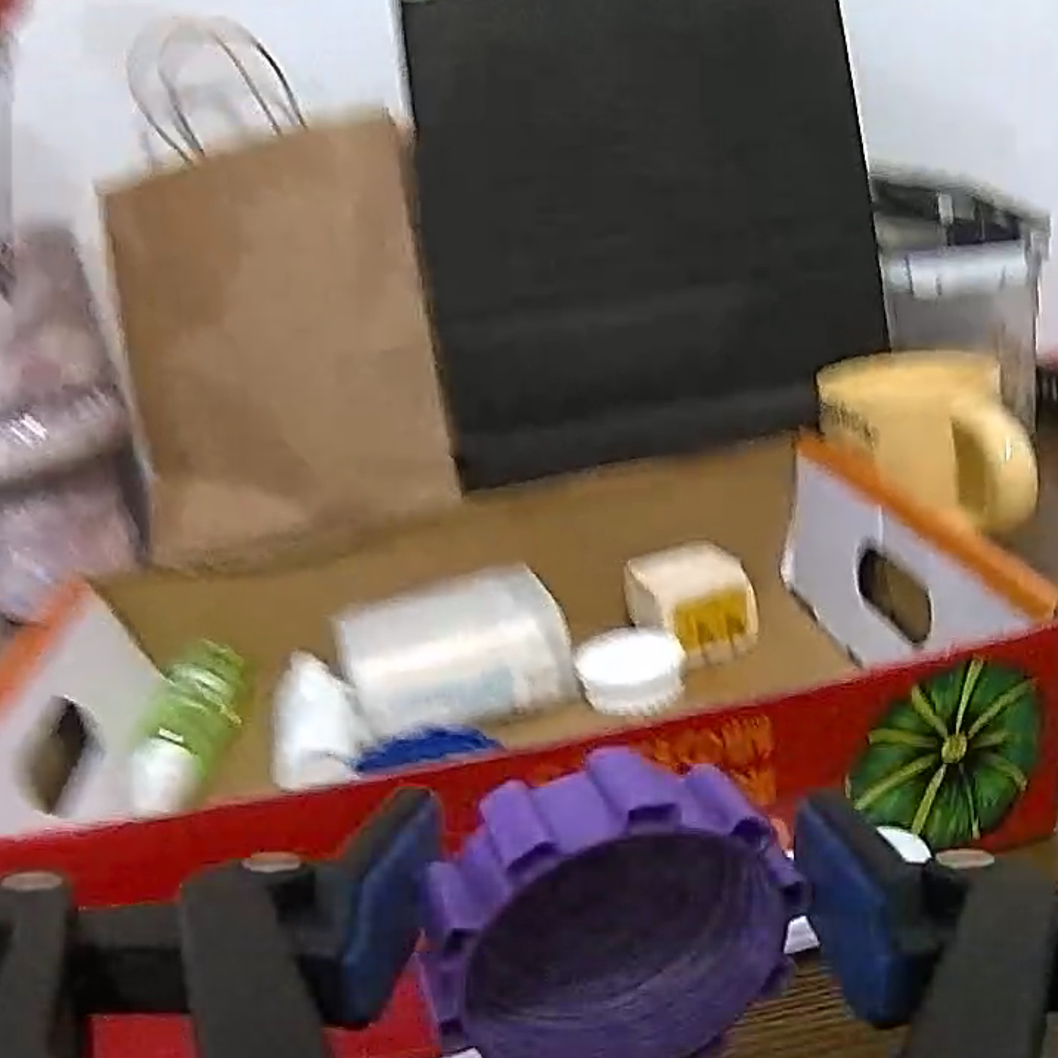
- For someone standing across from the camera and looking straight back at it, is the green tube to the left or right of the purple ridged lid?
- right
- Towing the purple ridged lid and the small white cap seen at (630,670) away from the lens together, is the purple ridged lid the trailing one?
- yes
- Suppose the robot picks up the yellow block seen at (697,601), then the flower vase. Which way does its hand move between the picks, right or left?
- left
- Using column numbers that increase to the right, is the column of the green tube the bigger number compared with the purple ridged lid?
- no
- Suppose the red cardboard box seen at (970,741) and a cup placed at the exact middle of the image trade positions. Which way does the red cardboard box seen at (970,741) travel, left or right?
- left
- With x increasing to the right across the image, is the x-coordinate of the flower vase greater than that of the small white cap seen at (630,670)?
- no
